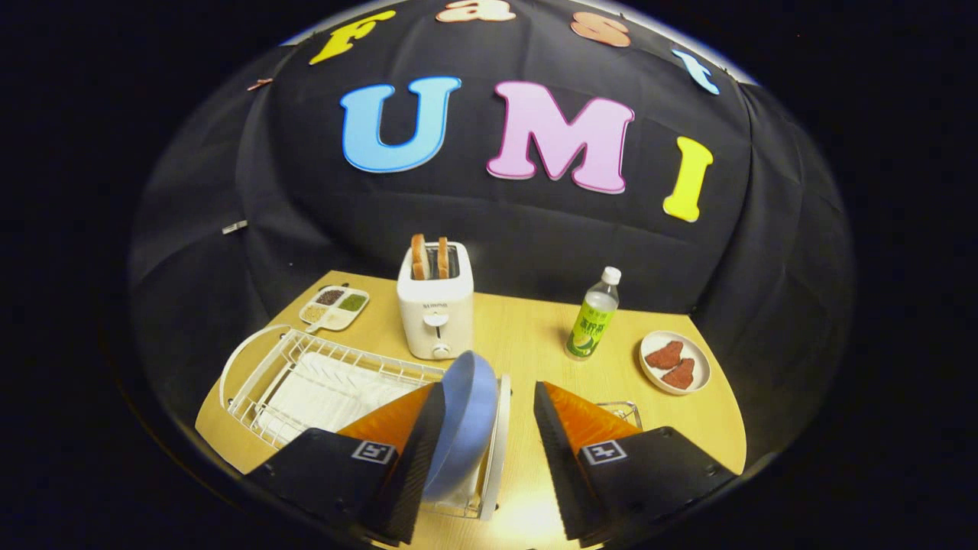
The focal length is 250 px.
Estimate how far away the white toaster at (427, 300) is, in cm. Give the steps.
Physical size ≈ 10.7 cm
Edges: (399, 302), (472, 298)
Size in the image = √((472 - 399)² + (302 - 298)²) = 73 px
Distance = focal length × physical size / size in the image = 250 × 10.7 / 73 = 36.6 cm
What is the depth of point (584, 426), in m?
0.086
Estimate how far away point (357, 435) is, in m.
0.072
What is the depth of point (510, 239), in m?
0.600
